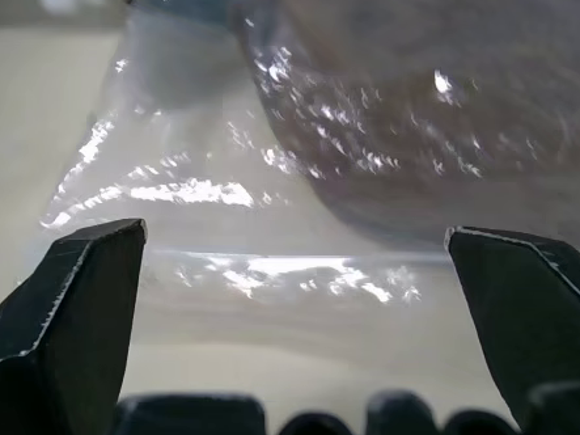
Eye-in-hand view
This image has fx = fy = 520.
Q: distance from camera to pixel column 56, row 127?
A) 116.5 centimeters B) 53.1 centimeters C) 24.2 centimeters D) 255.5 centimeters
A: C) 24.2 centimeters
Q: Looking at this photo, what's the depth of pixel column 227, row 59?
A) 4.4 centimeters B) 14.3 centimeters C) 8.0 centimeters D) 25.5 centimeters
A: D) 25.5 centimeters
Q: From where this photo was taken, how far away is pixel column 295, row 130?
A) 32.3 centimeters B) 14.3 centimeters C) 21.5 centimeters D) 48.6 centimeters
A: C) 21.5 centimeters
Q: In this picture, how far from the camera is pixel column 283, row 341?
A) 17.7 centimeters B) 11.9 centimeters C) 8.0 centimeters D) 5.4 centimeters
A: A) 17.7 centimeters
